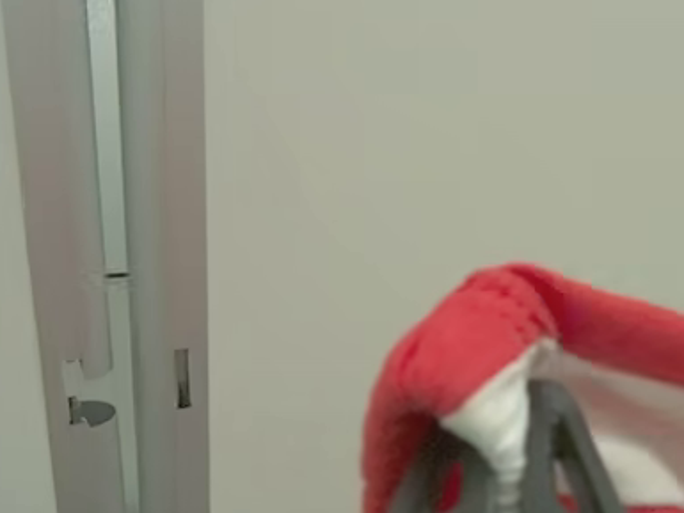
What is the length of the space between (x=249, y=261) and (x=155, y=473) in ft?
0.410

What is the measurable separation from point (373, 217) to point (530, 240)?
107mm

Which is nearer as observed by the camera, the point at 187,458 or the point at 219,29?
the point at 219,29

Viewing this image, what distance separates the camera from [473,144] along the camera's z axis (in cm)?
49.1

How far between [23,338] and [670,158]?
396 millimetres

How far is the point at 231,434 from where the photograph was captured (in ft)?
1.579

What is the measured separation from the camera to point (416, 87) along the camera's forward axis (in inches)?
18.43

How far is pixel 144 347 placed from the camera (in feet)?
1.481

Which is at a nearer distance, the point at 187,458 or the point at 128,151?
the point at 128,151

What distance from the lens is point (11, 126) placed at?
400mm

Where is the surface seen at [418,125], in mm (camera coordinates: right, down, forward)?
(42, -70, 475)

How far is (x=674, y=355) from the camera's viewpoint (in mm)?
122

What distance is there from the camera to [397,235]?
0.488 m

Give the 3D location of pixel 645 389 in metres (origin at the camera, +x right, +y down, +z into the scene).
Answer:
(0.045, 0.020, 0.123)

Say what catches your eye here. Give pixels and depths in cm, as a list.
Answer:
- plain white wall (674, 20): 52.4 cm

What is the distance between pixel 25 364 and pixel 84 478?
2.73 inches

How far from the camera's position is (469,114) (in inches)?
19.09
